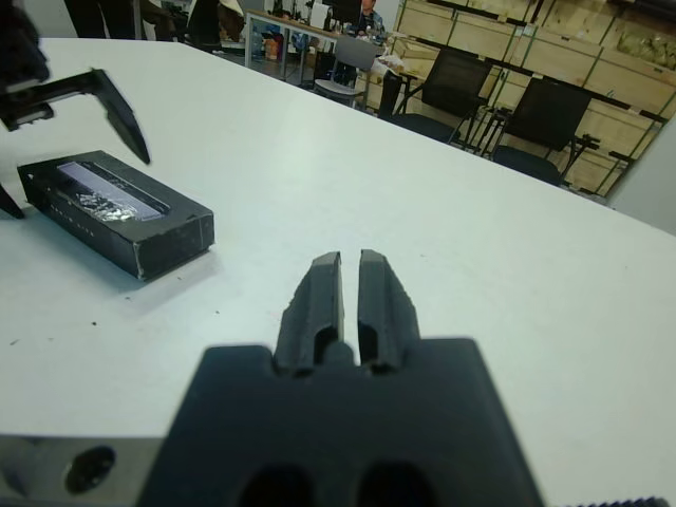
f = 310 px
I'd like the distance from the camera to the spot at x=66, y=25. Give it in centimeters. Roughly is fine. The depth is 256 centimeters.
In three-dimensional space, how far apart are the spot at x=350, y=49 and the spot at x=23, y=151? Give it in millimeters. approx 2779 millimeters
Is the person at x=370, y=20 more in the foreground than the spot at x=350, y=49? Nope
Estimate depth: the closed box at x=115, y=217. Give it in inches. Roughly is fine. That's 7 inches.
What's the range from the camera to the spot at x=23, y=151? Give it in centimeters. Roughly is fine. About 26 centimeters.
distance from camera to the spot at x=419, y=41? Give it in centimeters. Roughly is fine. 259 centimeters.
